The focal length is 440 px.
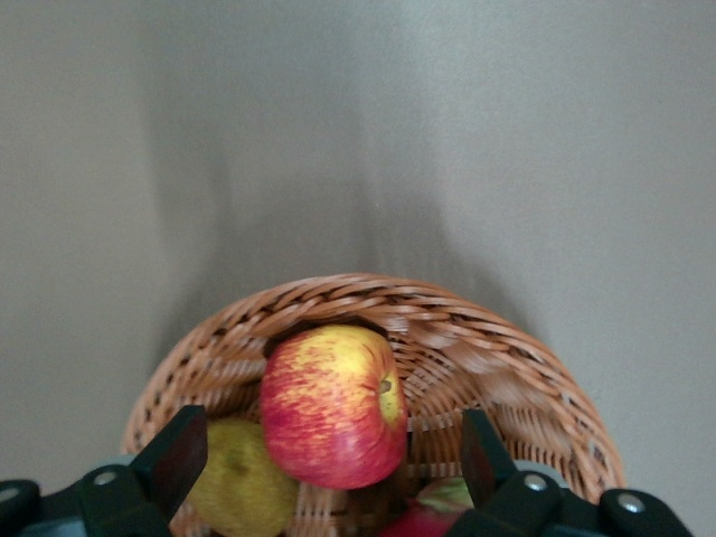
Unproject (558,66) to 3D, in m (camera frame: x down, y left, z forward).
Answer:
(-0.111, -0.105, 0.230)

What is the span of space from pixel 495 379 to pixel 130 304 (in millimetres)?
216

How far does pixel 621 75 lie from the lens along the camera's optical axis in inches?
8.98

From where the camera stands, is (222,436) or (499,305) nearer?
(222,436)

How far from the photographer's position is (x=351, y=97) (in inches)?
9.44

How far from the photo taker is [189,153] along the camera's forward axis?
250 millimetres

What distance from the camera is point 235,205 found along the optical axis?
0.826 ft

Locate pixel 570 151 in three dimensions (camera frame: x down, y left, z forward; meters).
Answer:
(-0.066, -0.113, 0.234)

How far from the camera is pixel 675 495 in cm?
25.1

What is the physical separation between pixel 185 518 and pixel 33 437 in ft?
0.410

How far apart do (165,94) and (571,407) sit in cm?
26.6

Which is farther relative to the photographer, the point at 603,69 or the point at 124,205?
the point at 124,205

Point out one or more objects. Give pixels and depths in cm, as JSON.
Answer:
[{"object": "yellow-green fruit", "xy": [237, 482], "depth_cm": 19.9}, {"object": "apple", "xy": [335, 404], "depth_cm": 17.4}]

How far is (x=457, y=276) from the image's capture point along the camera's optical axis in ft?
0.808

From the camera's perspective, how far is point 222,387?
219 mm

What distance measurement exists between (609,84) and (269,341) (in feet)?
0.728

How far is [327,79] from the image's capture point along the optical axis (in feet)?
0.787
